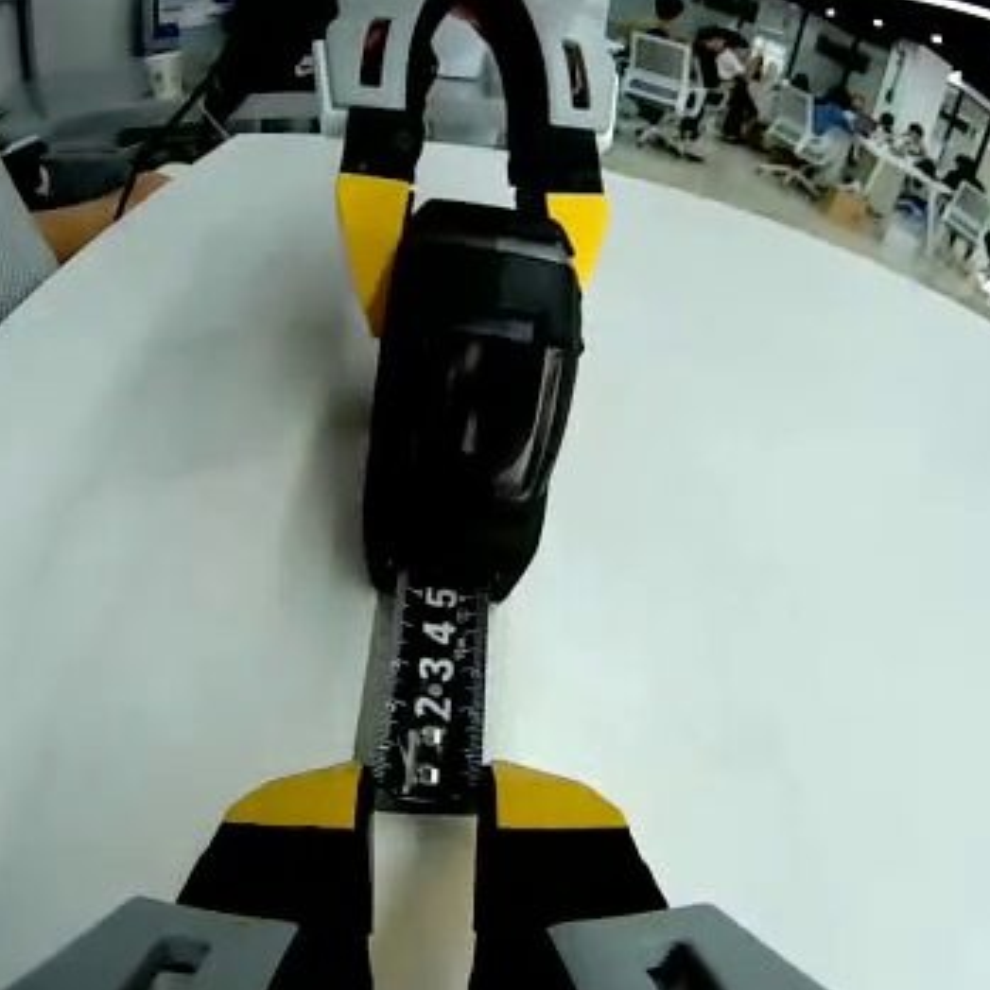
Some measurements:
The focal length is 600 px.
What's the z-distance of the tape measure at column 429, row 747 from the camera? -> 11.8 cm
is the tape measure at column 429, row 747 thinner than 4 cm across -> Yes
